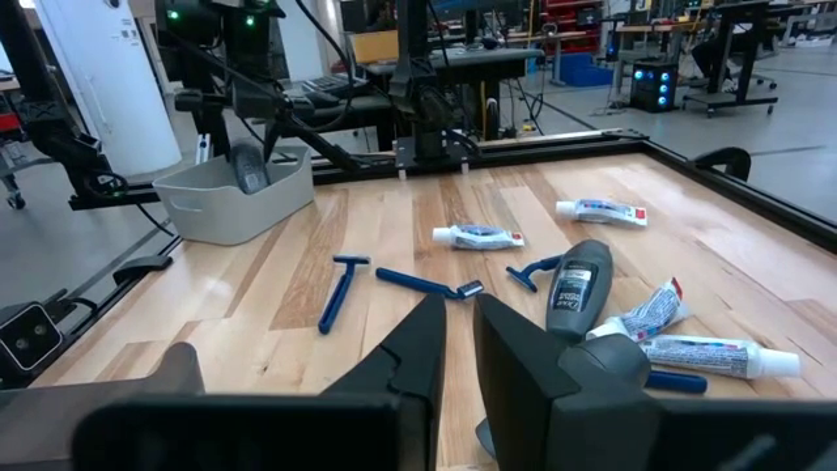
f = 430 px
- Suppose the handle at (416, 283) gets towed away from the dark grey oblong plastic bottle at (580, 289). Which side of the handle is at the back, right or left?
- right
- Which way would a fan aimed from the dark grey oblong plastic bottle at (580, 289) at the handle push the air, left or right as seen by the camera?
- left
